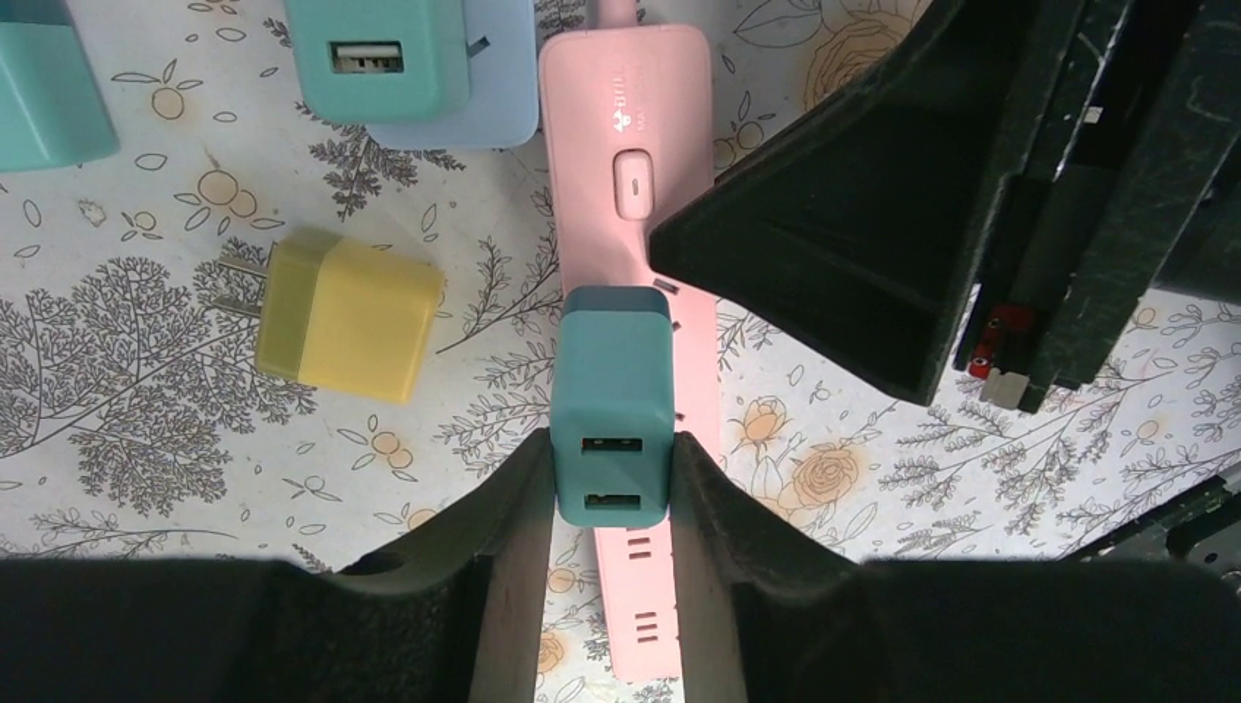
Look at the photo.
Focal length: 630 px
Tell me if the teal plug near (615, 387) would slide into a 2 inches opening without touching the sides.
Yes.
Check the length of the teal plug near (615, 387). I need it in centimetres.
5.6
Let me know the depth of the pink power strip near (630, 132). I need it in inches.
6.4
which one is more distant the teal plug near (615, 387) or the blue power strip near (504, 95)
blue power strip
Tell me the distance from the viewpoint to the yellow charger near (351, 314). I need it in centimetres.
17.5
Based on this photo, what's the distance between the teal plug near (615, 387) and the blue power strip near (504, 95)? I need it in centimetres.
8.0
